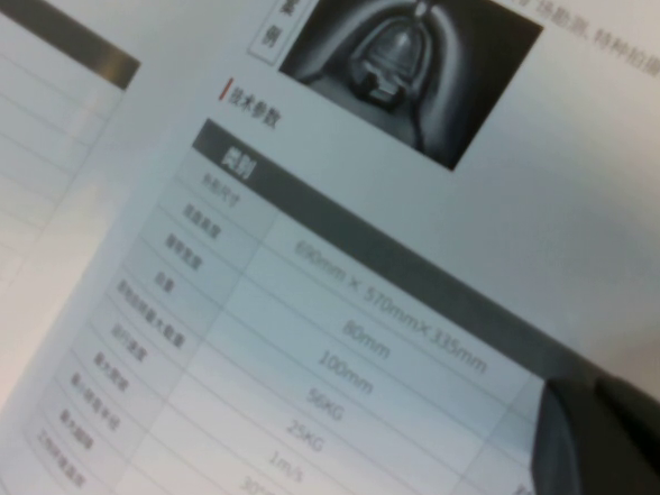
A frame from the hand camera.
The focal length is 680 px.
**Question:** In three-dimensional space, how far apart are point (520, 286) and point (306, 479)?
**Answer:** Roughly 5.6 centimetres.

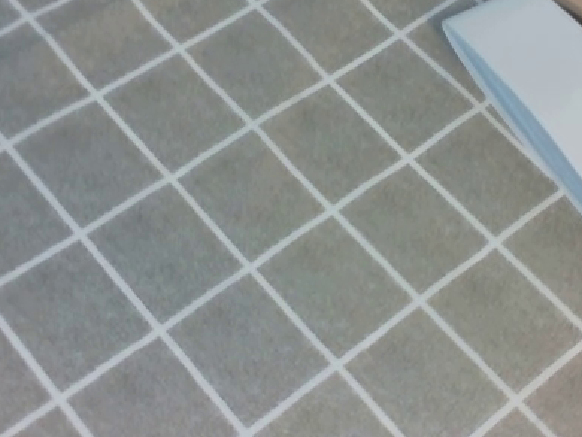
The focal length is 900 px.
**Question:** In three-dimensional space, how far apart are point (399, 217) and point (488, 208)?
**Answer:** Roughly 3.3 centimetres.

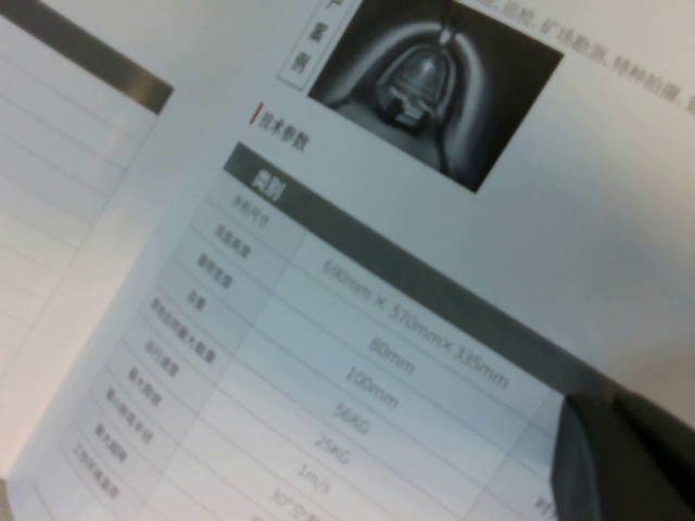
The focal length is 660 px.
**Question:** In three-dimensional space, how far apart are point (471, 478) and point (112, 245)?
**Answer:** Roughly 10.5 centimetres.

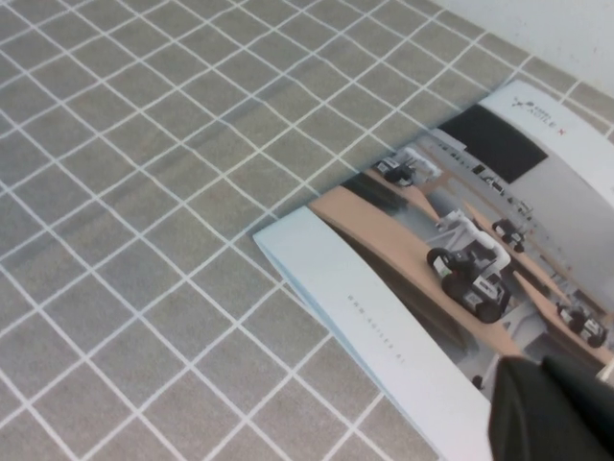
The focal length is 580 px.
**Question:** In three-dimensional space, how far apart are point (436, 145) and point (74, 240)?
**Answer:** Roughly 27.1 centimetres.

